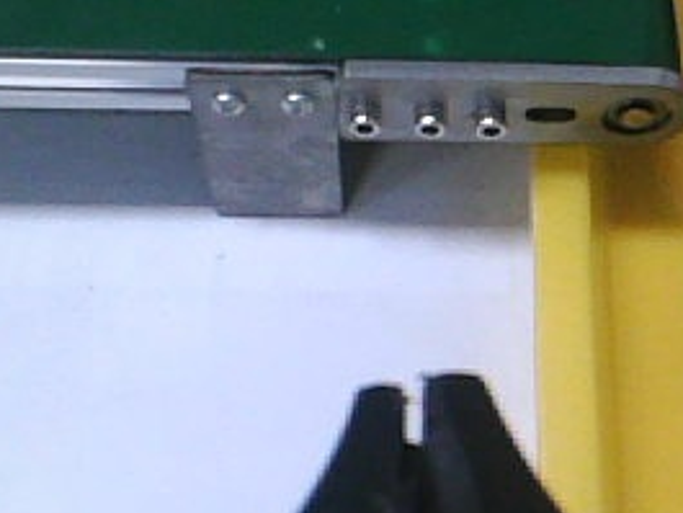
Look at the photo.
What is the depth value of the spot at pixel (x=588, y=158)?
It's about 315 mm away.
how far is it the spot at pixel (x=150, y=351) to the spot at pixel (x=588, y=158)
Close to 120 mm.
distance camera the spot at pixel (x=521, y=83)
276 mm, roughly.
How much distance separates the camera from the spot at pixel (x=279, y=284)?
About 333 mm.
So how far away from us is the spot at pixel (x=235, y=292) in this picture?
It's roughly 332 mm from the lens.
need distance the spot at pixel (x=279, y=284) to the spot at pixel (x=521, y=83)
Roughly 92 mm in a straight line.
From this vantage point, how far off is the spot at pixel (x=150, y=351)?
Its depth is about 325 mm.
